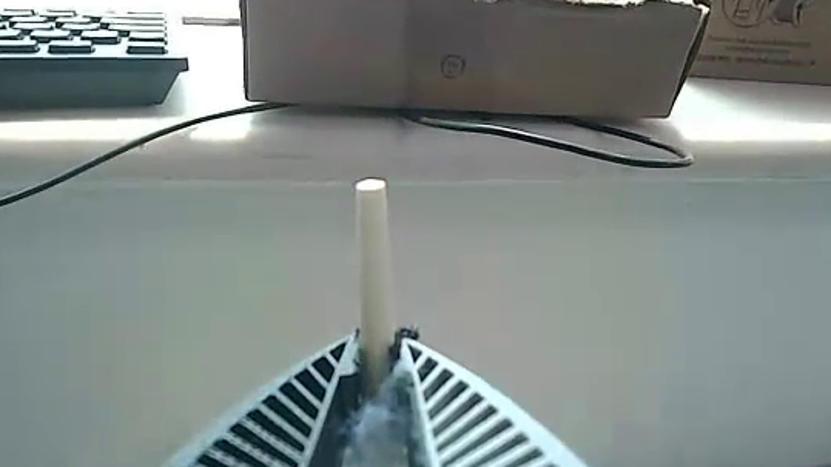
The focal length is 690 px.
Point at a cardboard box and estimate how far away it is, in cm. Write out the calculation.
Position in the image: (467, 40)
Edges: (242, 21), (697, 41)
Apparent size = sqrt((697 - 242)^2 + (41 - 21)^2) = 455 px
True size: about 17.9 cm
Depth = focal length * true size / apparent size = 690 * 17.9 / 455 = 27.1 cm
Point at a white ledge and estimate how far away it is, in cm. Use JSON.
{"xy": [390, 157], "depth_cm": 28.8}
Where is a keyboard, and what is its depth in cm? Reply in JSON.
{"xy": [34, 31], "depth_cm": 28.3}
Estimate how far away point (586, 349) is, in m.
0.40
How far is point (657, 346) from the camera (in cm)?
40.9
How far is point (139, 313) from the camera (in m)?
0.33
